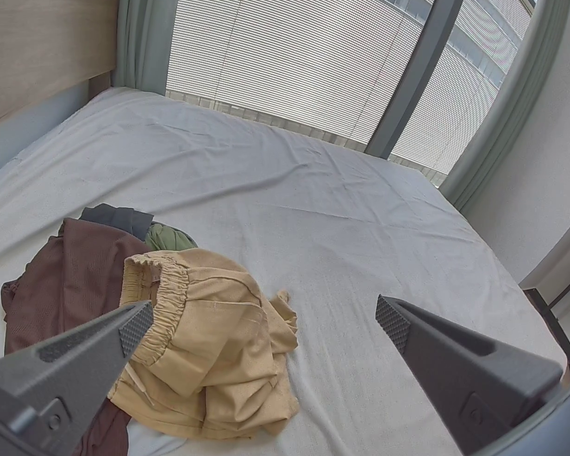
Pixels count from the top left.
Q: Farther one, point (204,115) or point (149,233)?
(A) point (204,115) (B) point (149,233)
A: A
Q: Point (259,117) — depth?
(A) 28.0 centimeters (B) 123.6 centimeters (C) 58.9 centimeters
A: B
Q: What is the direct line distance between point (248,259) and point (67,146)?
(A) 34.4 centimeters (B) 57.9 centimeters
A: B
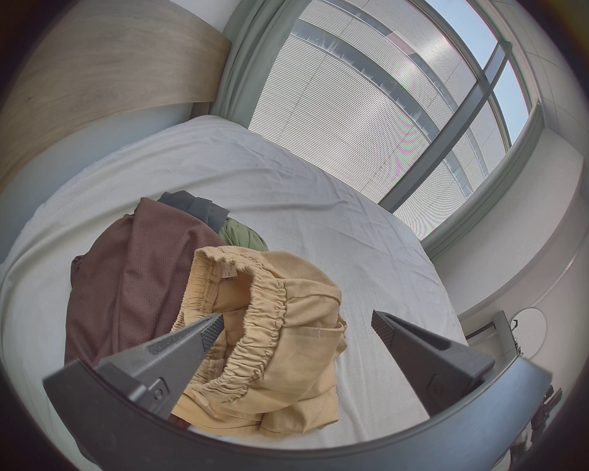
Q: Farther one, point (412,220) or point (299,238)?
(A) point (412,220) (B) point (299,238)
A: A
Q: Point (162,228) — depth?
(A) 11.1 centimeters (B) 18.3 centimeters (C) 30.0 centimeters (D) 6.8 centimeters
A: B
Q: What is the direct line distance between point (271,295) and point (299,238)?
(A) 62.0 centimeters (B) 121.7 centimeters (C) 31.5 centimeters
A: C
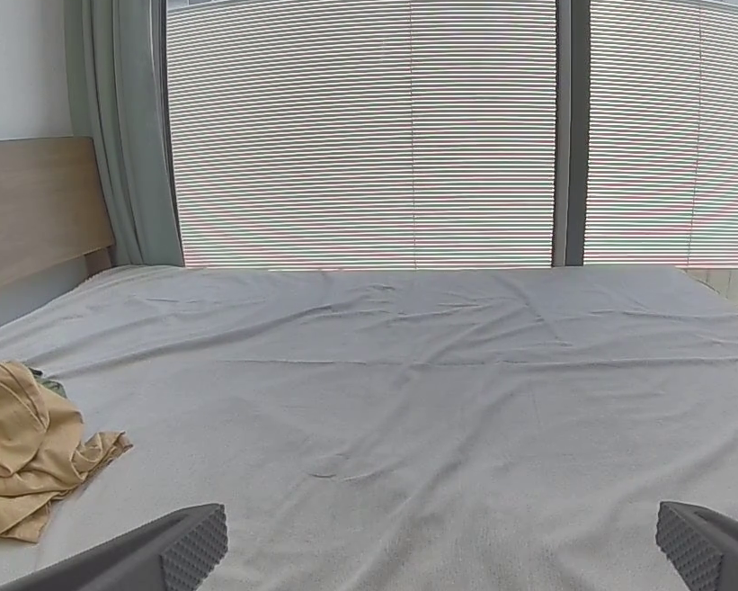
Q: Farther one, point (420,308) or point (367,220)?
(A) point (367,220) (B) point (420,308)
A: A
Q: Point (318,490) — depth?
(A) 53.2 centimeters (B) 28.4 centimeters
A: A
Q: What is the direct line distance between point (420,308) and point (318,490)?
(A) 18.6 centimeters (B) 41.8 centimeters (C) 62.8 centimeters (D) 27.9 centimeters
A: C
